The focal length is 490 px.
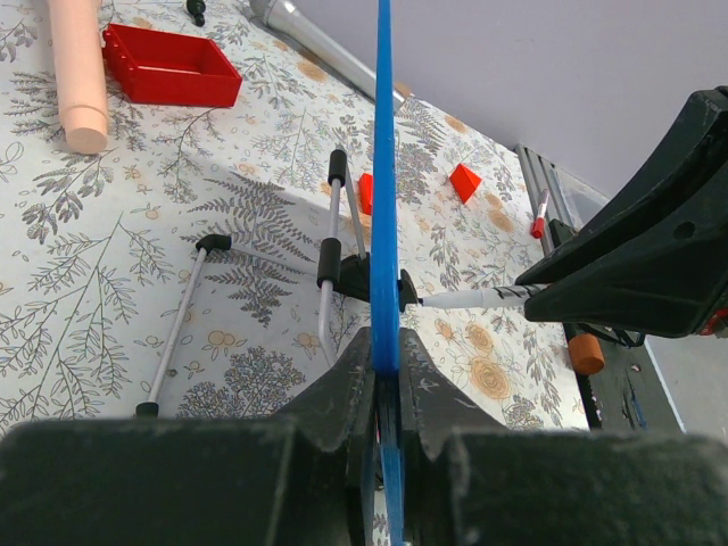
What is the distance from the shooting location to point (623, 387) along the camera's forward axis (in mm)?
482

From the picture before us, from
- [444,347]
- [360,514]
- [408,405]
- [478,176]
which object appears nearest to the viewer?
[360,514]

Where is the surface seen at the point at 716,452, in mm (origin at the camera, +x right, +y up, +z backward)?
(24, -12, -31)

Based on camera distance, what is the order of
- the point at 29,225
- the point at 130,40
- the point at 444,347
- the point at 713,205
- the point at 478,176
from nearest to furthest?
the point at 713,205, the point at 29,225, the point at 444,347, the point at 130,40, the point at 478,176

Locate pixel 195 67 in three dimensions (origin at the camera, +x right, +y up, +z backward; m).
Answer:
(-0.166, 0.203, -0.492)

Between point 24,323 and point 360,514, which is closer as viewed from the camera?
point 360,514

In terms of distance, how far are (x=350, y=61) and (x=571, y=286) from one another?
51.8 cm

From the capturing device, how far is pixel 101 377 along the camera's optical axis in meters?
0.265

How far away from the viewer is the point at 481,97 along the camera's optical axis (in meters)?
0.775

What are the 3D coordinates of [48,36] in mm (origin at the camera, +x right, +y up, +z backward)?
(-266, 199, -428)

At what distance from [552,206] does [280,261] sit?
0.482m

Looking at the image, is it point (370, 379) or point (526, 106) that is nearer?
point (370, 379)

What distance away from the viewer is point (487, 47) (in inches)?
28.49

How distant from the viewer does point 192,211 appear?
1.227 ft

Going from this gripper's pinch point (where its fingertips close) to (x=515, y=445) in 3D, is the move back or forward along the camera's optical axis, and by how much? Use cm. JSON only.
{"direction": "back", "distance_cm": 11.7}

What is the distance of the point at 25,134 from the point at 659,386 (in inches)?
24.48

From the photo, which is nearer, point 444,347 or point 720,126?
point 720,126

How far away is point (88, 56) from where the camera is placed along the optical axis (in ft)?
1.253

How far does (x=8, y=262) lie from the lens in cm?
28.3

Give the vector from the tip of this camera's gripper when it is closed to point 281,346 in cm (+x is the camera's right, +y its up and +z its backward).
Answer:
(-6.1, -2.9, -18.1)

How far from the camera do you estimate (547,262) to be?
236 mm

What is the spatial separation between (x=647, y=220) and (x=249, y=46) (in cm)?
51.9

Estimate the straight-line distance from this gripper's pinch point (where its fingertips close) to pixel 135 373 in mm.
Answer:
185

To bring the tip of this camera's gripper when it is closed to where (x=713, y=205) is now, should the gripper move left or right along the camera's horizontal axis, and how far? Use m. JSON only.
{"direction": "right", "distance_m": 0.131}

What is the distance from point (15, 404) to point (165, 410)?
6.6 centimetres

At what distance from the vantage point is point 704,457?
1.22 inches

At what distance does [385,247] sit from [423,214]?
424 mm
